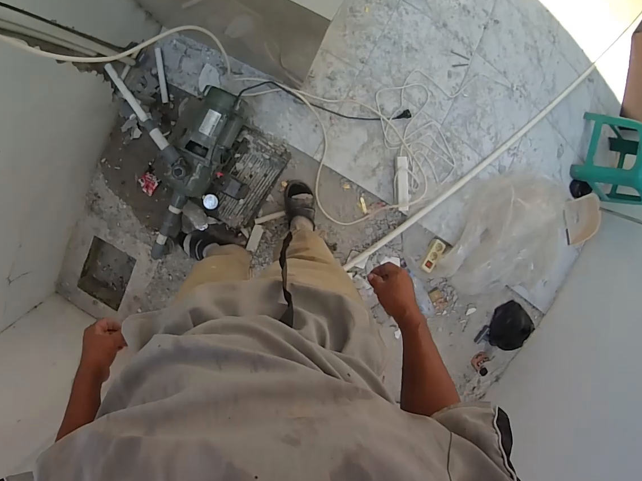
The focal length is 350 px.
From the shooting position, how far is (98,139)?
1067 mm

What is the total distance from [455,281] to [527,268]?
358mm

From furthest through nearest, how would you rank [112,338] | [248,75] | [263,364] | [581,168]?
[581,168] > [248,75] > [112,338] > [263,364]

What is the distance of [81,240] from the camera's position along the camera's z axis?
1.259m

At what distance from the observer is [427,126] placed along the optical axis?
50.36 inches

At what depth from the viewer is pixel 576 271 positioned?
5.113 feet

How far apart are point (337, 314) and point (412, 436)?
229mm

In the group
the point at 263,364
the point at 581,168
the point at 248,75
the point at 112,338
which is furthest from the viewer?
the point at 581,168

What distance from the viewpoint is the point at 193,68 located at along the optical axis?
112.6cm

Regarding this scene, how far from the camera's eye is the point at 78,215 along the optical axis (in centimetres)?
121.0

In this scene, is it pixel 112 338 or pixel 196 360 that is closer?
pixel 196 360

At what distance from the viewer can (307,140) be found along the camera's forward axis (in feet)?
4.085

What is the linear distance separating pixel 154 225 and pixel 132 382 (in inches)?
43.67

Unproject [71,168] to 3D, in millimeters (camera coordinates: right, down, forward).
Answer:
(-865, -249, 976)

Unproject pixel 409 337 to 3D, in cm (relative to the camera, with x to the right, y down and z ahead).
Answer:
(15.1, 15.9, 55.3)

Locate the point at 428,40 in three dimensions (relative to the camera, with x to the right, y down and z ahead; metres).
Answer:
(0.473, -0.787, 1.200)

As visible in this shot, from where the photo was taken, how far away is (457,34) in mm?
1201

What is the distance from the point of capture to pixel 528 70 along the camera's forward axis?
4.158 feet

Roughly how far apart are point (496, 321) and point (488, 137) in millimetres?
837

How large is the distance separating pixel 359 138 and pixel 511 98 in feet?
2.497

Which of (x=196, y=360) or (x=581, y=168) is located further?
(x=581, y=168)

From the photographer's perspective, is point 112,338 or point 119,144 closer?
point 112,338

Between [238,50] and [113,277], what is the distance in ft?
3.981
